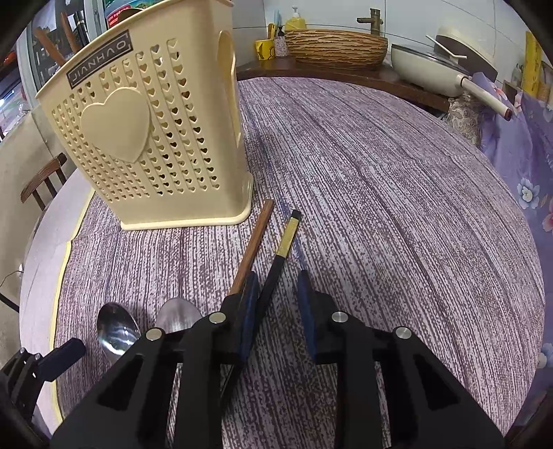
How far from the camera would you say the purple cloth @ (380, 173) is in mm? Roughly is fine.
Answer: 189 mm.
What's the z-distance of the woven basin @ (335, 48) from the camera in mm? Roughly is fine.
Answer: 461 mm.
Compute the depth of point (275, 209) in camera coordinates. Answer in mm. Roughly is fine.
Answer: 168 mm.
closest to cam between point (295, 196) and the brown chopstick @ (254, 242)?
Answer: The brown chopstick @ (254, 242).
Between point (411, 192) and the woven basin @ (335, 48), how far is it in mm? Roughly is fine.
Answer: 578 mm.
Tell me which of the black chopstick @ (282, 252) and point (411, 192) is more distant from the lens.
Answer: Point (411, 192).
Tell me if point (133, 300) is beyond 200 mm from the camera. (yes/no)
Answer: No.
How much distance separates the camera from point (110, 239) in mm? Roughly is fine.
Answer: 160 mm.
